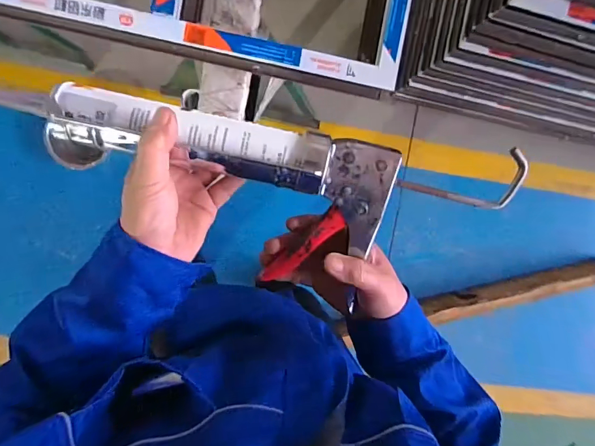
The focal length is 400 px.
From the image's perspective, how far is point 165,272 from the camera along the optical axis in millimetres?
340

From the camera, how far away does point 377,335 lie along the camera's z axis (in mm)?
416

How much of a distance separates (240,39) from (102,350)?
0.419 meters

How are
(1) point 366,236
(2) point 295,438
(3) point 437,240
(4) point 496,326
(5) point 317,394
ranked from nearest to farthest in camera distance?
(2) point 295,438 < (5) point 317,394 < (1) point 366,236 < (3) point 437,240 < (4) point 496,326

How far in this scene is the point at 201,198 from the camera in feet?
1.244

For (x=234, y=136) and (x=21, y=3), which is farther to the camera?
(x=21, y=3)

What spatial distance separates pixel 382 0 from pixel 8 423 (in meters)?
0.663

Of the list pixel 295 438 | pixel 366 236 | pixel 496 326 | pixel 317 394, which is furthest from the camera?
pixel 496 326

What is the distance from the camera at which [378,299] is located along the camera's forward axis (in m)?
0.377

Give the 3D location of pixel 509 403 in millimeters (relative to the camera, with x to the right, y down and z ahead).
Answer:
(1127, 963, 2137)

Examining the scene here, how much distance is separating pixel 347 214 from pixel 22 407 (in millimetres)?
311

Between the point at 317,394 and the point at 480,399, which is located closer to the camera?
the point at 317,394

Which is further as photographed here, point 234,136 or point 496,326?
point 496,326

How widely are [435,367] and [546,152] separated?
1.648 meters

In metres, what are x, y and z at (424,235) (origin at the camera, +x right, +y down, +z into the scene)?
(0.479, 0.048, 1.510)

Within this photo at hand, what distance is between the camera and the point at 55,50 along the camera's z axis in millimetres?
1296

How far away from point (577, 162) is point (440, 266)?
0.793 m

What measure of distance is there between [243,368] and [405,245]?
1.227m

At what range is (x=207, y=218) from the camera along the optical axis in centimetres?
37.4

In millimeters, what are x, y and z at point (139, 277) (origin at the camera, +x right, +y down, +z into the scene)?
(-127, 44, 321)

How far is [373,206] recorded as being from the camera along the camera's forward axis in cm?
36.3

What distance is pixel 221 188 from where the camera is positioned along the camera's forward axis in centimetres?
38.7

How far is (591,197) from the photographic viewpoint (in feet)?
5.763
